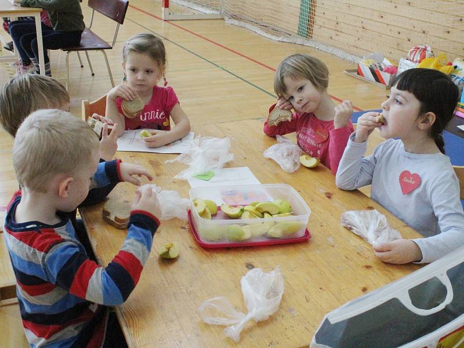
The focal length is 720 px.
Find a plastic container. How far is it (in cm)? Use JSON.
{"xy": [256, 225], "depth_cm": 168.5}
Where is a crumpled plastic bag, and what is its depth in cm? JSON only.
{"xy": [254, 301], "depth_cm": 149.0}
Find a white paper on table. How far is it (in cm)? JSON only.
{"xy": [234, 188], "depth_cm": 186.6}
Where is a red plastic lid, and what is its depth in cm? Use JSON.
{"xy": [245, 243], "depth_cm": 168.0}
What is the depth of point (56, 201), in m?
1.537
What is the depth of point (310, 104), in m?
2.257
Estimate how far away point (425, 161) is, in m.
1.884
